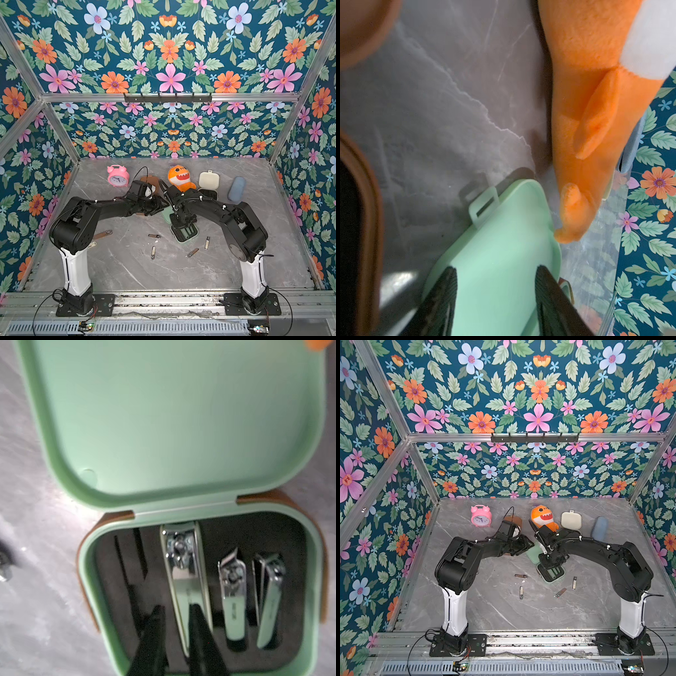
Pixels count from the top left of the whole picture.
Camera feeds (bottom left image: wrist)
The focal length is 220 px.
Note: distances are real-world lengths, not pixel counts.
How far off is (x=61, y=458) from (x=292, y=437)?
0.340ft

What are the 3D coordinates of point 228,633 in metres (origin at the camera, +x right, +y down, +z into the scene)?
(0.033, 0.063, 0.125)

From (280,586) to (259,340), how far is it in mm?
101

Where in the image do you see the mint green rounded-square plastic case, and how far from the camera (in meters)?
[173, 401], 0.090 meters

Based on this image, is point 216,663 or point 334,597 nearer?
point 216,663

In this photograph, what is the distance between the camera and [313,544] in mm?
101

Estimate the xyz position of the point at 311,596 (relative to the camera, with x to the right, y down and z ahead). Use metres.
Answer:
(0.071, 0.041, 0.113)

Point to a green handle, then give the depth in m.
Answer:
(182, 558), 0.106 m

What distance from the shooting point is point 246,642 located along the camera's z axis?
127 mm

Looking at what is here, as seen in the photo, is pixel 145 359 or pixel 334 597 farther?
pixel 334 597

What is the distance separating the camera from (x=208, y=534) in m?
0.107

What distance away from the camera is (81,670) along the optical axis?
6.42 inches

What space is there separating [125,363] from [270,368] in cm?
5.8

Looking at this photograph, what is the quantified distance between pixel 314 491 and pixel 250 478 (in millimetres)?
31

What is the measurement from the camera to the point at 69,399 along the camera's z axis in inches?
3.64

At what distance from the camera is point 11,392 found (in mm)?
95

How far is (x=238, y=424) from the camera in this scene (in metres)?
0.093

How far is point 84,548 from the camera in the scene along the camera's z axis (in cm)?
10.5

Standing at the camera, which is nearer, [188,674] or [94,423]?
[94,423]
